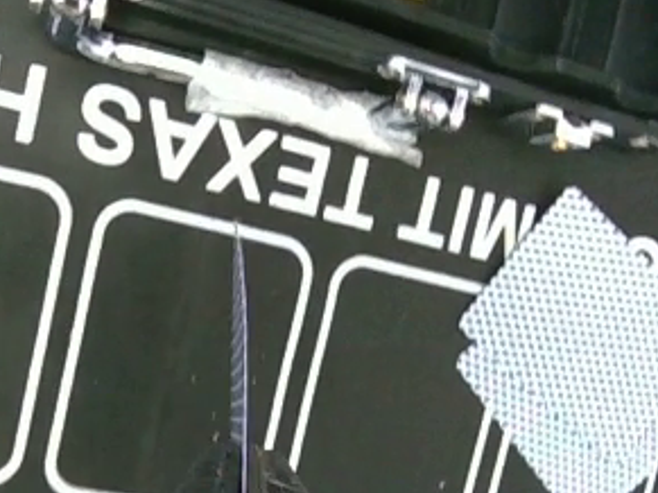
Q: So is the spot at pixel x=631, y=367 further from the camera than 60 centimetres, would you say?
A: no
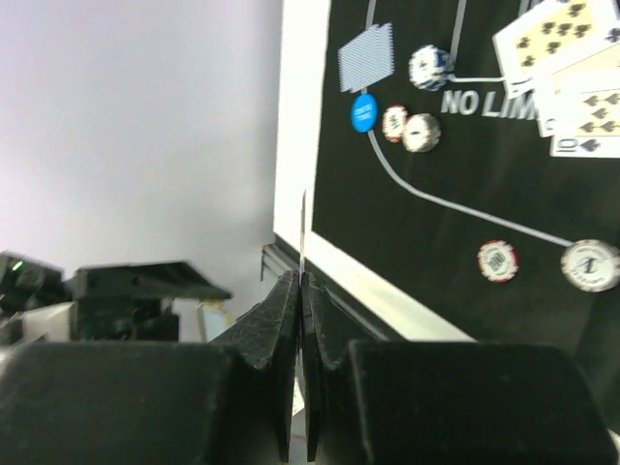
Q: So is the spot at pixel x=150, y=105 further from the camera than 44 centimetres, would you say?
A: yes
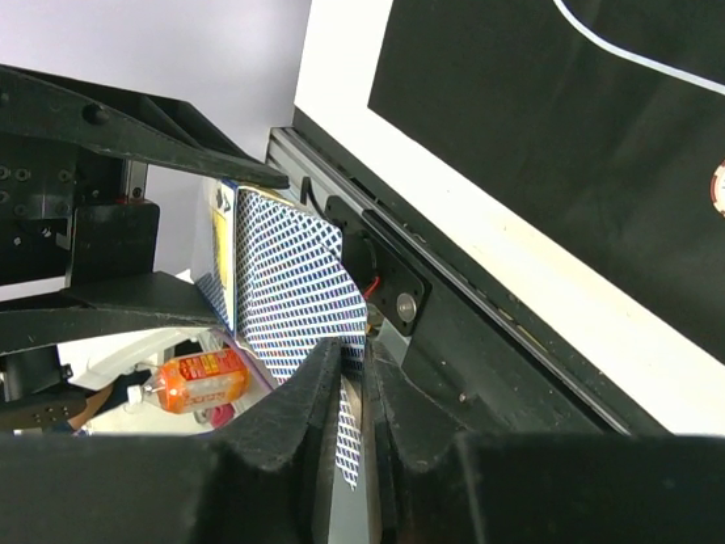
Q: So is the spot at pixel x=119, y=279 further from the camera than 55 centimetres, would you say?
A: no
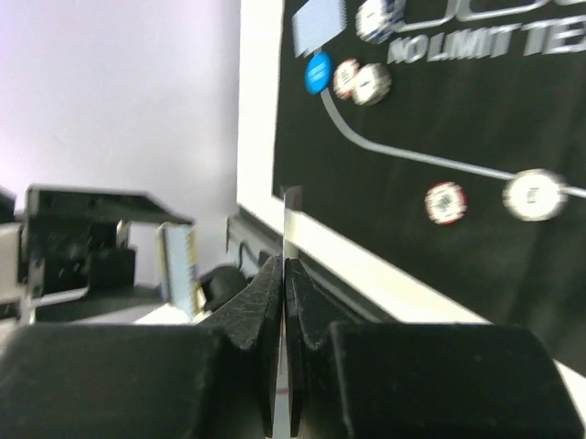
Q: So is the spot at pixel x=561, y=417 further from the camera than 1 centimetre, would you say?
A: yes
